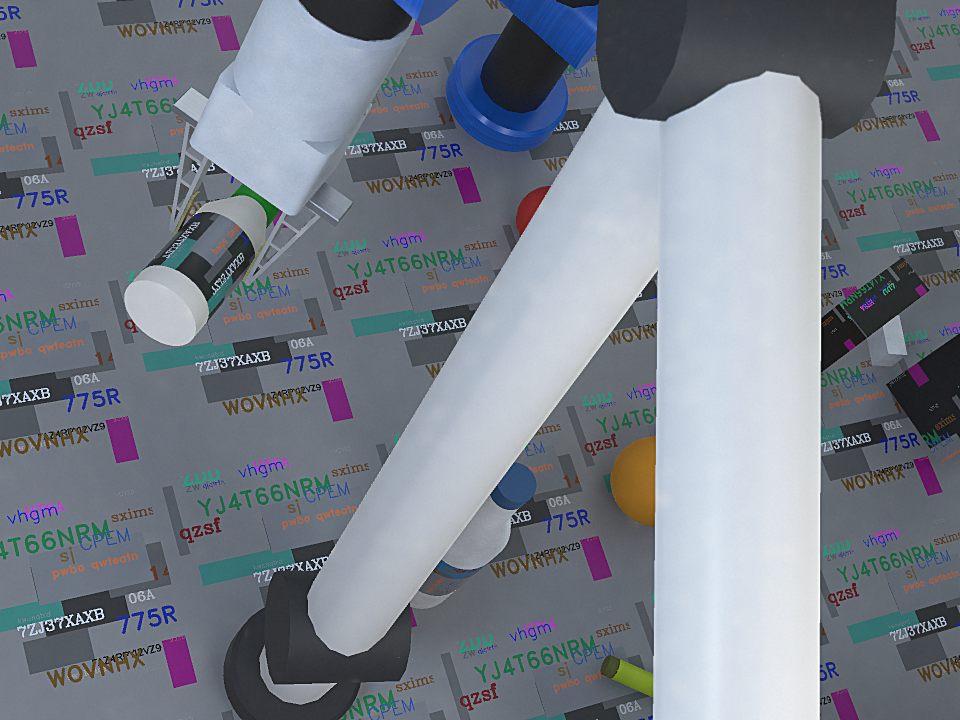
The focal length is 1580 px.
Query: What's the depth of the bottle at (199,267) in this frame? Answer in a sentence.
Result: The bottle at (199,267) sits about 93 centimetres away.
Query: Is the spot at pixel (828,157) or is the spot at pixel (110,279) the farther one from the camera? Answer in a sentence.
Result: The spot at pixel (828,157) is further away.
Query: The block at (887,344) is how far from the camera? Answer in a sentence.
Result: The camera is 155 centimetres from the block at (887,344).
